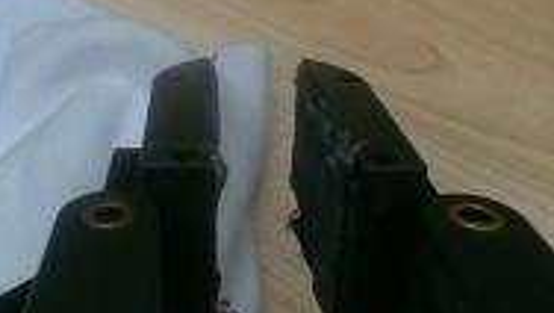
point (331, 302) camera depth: 8 cm
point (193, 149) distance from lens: 8 cm
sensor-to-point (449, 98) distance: 19 cm
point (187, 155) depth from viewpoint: 8 cm
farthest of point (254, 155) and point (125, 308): Point (254, 155)
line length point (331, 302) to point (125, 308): 3 cm
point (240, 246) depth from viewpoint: 16 cm
